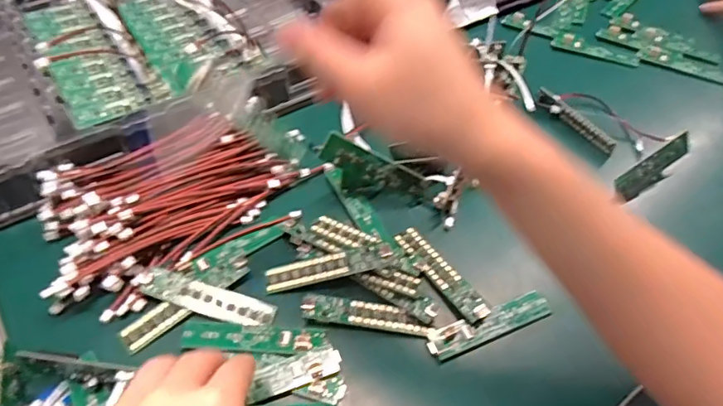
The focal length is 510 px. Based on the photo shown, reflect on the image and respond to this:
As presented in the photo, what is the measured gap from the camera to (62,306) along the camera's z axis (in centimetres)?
30.8

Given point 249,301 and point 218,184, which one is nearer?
point 249,301

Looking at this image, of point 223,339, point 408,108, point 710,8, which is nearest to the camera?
point 408,108

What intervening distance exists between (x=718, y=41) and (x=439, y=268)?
46.7 centimetres

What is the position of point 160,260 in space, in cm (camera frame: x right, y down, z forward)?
(-13.2, 3.8, 33.1)

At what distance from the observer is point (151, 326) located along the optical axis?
1.000 feet

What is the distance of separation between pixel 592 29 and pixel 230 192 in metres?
0.413

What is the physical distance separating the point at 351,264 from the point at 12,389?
0.649 ft

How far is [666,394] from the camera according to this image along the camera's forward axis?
9.63 inches

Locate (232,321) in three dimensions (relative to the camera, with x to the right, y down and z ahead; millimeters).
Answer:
(-79, 73, 310)

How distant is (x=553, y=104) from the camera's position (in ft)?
1.435

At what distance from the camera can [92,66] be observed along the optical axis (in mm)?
442

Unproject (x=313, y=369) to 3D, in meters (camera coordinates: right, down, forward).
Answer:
(-0.027, 0.095, 0.286)

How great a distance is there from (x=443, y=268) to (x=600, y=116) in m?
0.226

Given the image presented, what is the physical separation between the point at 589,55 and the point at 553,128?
120 millimetres

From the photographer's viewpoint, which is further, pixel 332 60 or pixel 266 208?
pixel 266 208

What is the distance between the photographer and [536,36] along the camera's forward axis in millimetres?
524

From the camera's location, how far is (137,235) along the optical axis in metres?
0.327

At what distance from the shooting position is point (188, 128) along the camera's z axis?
0.372 m

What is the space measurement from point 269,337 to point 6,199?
0.206 meters

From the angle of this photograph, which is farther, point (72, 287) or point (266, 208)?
point (266, 208)

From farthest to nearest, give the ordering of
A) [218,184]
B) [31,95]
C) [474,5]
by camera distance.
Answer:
[474,5] > [31,95] > [218,184]

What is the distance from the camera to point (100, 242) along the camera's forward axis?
320 mm
